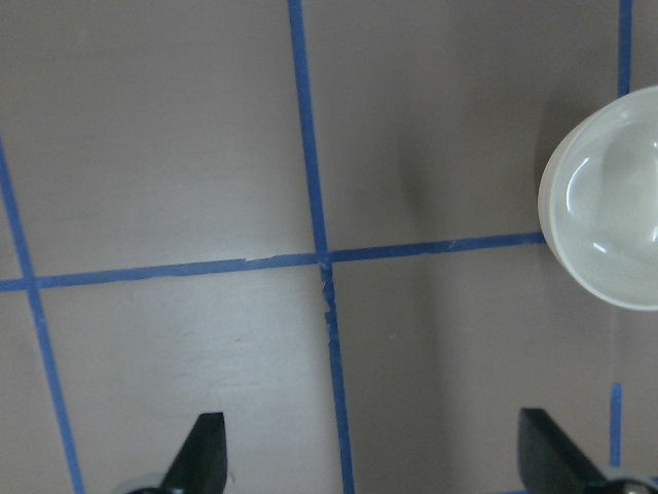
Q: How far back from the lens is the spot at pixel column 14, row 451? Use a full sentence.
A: In this image, the depth of the spot at pixel column 14, row 451 is roughly 41.7 cm.
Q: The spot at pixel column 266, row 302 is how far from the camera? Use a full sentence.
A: In this image, the depth of the spot at pixel column 266, row 302 is roughly 39.5 cm.
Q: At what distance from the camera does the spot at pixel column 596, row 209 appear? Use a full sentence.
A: The camera sees the spot at pixel column 596, row 209 at a depth of 38.3 cm.
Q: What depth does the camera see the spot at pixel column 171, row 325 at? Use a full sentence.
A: The spot at pixel column 171, row 325 lies at roughly 39.7 cm from the camera.
